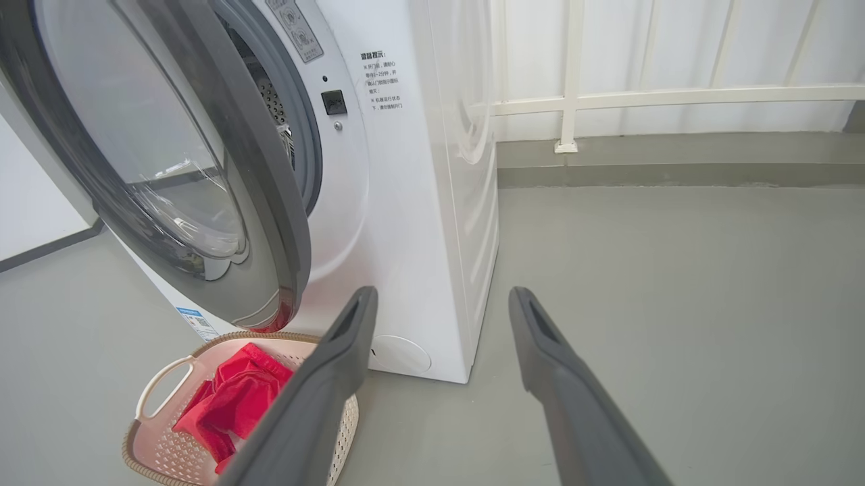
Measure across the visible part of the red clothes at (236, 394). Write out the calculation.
True size ≈ 14.1 cm
Edge pixels: (200, 443), (267, 353)
Size in the image = √((267 - 200)² + (443 - 353)²) = 112 px
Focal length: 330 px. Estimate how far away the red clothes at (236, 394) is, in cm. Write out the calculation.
Distance = focal length × true size / size in the image = 330 × 14.1 / 112 = 41.5 cm
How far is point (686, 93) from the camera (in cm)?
85.5
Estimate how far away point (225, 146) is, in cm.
20.2
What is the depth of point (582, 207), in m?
0.891
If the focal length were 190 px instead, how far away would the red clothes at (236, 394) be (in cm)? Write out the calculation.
Distance = focal length × true size / size in the image = 190 × 14.1 / 112 = 23.9 cm
